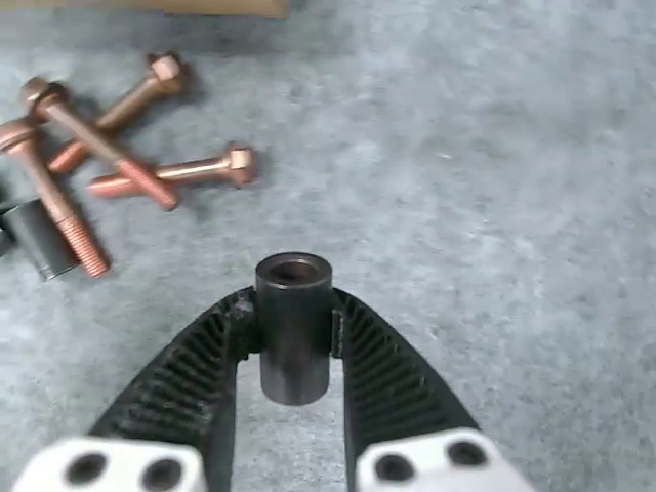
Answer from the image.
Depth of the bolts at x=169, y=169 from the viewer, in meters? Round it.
Looks like 0.20 m.
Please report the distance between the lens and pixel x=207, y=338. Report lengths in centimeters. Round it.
The depth is 11 cm.
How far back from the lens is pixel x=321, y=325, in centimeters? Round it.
12 cm or so.
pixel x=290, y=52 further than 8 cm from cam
Yes.
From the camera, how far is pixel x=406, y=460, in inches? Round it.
I'd say 3 in.
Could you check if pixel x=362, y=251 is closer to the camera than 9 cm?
No.
